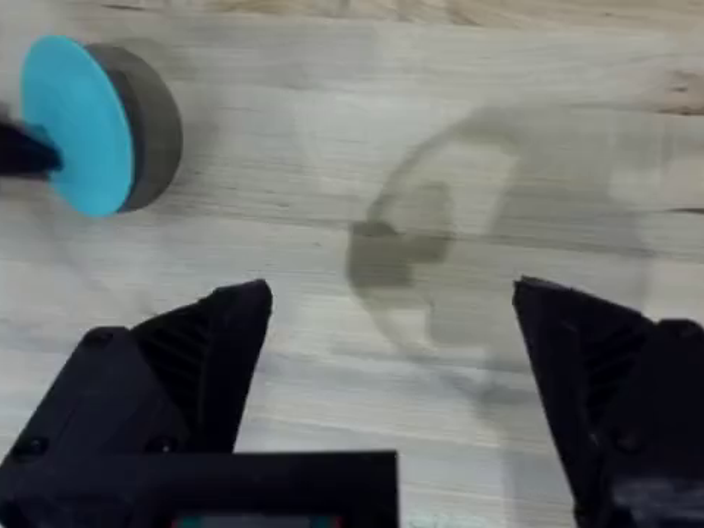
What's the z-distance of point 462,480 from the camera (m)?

about 0.383 m

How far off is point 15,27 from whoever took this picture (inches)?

about 15.1 in

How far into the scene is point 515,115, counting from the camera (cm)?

about 33.4 cm

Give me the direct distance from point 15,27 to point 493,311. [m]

about 0.382 m

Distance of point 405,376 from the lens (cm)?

about 37.7 cm

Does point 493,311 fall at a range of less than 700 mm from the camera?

yep

